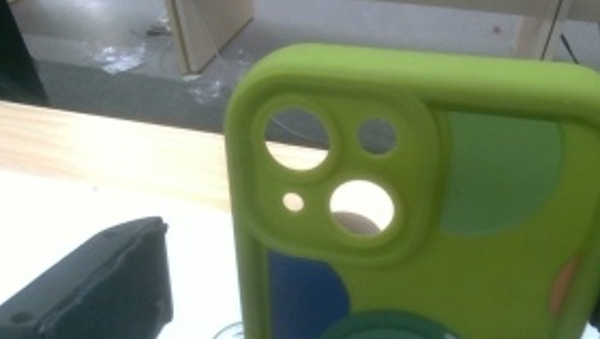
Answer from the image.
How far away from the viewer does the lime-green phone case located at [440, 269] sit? 9.5 centimeters.
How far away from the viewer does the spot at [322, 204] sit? 9.4 centimeters.
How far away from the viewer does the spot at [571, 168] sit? 8.0 centimeters.
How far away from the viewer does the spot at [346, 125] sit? 8.6 centimeters.
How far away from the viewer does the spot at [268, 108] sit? 8.7 centimeters.
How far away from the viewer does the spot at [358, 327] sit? 10.7 centimeters.
